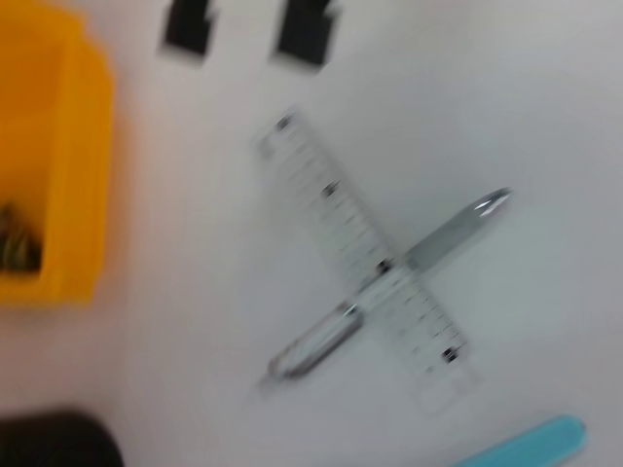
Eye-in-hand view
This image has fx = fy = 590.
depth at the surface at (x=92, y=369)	31.6 cm
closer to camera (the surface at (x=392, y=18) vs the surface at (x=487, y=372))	The surface at (x=487, y=372)
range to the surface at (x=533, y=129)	28.3 cm
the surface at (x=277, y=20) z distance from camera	33.3 cm
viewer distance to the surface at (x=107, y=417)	30.7 cm
